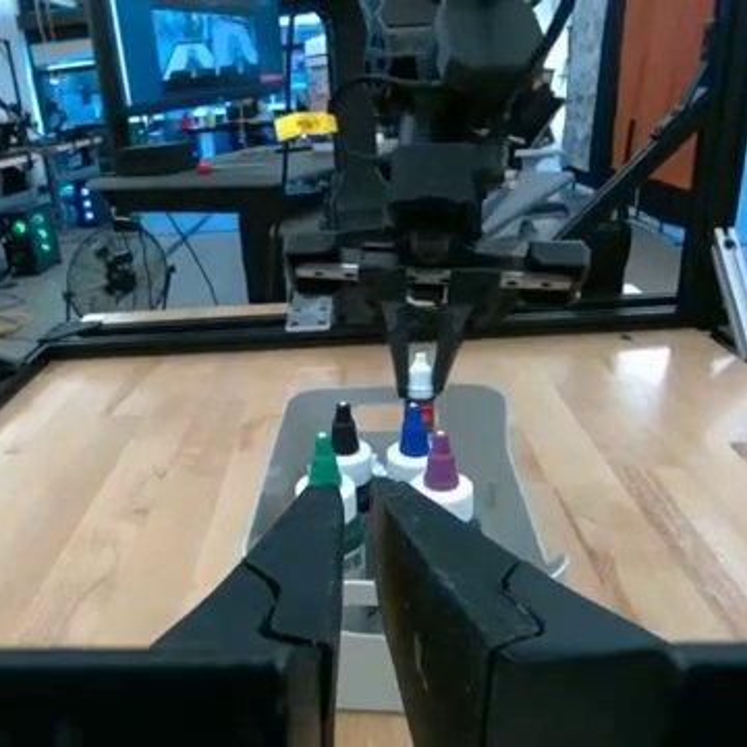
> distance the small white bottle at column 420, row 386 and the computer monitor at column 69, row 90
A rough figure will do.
approx. 528 centimetres
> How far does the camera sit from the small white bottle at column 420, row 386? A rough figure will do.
approx. 40 centimetres
